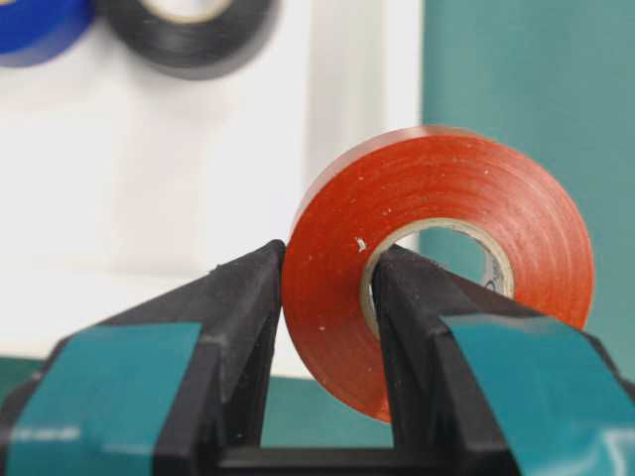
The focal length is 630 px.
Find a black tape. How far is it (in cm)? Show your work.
Location: (212, 47)
Edges: (123, 39), (266, 39)
Size in the image = 266 - 123 = 143 px
Real size ≈ 5.2 cm
Depth = focal length × real size / size in the image = 630 × 5.2 / 143 = 22.9 cm
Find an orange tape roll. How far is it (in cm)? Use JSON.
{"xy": [415, 178], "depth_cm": 12.8}
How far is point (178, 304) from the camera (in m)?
0.108
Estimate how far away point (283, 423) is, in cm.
24.4
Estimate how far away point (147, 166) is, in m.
0.248
